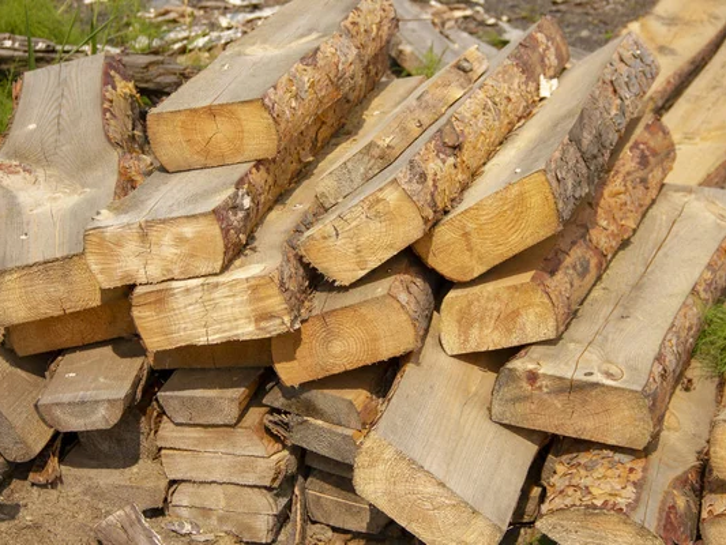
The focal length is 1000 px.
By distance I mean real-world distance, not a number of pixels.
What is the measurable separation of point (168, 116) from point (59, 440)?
1401 mm

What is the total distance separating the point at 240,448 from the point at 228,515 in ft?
1.13

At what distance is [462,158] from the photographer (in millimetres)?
3361

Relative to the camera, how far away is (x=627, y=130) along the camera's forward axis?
164 inches

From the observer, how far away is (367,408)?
3.38 meters

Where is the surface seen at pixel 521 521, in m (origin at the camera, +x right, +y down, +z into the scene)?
(0.56, 0.89, 3.55)

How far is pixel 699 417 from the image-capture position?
11.4 feet

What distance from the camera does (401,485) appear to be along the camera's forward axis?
3083 millimetres

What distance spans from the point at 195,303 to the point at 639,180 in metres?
1.87

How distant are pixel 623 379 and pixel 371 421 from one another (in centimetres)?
86

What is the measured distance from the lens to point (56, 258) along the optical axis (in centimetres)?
324

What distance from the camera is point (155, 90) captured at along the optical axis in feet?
16.3

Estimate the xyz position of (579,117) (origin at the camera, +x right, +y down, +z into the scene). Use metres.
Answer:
(0.73, -0.52, 3.37)

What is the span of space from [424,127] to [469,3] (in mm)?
3675

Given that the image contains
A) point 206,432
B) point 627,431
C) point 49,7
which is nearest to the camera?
point 627,431

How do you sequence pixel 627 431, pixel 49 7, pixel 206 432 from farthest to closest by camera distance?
pixel 49 7 → pixel 206 432 → pixel 627 431

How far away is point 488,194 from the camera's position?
3.11 m

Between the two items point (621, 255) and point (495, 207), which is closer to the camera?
point (495, 207)

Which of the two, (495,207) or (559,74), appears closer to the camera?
(495,207)

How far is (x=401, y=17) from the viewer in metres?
6.10

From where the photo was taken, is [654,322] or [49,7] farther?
[49,7]

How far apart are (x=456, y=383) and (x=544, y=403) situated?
33cm

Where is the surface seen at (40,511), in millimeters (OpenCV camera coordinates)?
(-1235, 914, 3826)
